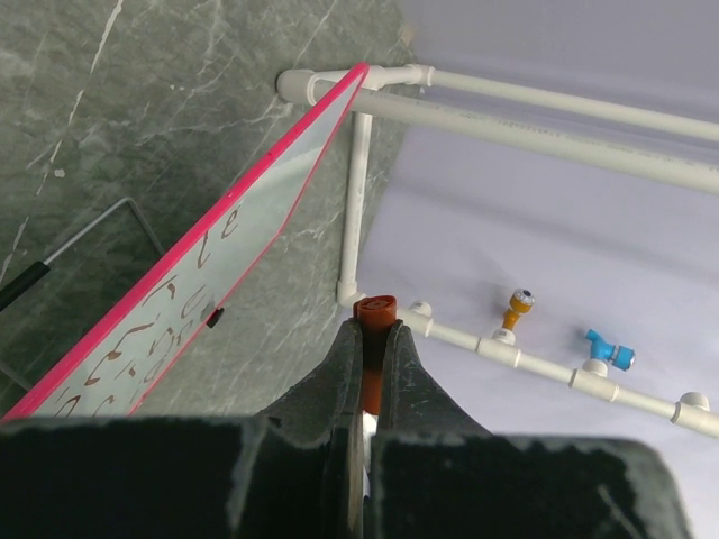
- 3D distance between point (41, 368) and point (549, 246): 76.5 cm.
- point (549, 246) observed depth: 86.2 cm.
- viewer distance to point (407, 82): 82.2 cm.
